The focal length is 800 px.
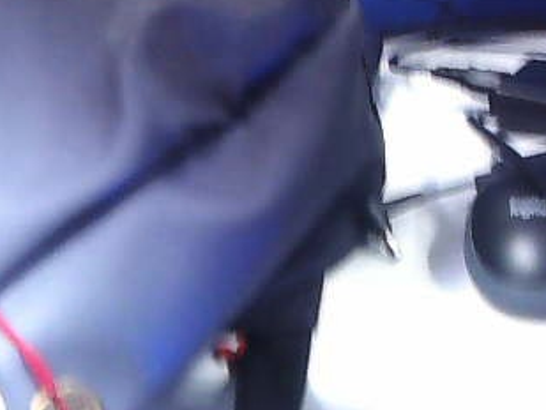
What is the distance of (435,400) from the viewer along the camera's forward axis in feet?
0.942

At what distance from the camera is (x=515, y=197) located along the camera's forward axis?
32.5cm

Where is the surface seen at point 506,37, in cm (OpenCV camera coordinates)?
(18.0, -13.0, 64.0)

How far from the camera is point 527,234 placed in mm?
313

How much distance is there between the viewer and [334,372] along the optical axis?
0.301 metres

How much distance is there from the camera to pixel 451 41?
0.655 meters

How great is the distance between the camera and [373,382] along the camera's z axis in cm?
29.5

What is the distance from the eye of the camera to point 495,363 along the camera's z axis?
29.5 cm

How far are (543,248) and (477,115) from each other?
16.3cm

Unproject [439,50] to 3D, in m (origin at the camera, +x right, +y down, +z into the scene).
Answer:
(0.130, -0.122, 0.643)

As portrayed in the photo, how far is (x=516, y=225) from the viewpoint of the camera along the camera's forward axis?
0.318 meters

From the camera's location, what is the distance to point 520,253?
1.024ft

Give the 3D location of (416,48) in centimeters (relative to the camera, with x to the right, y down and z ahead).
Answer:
(11.5, -12.6, 65.6)
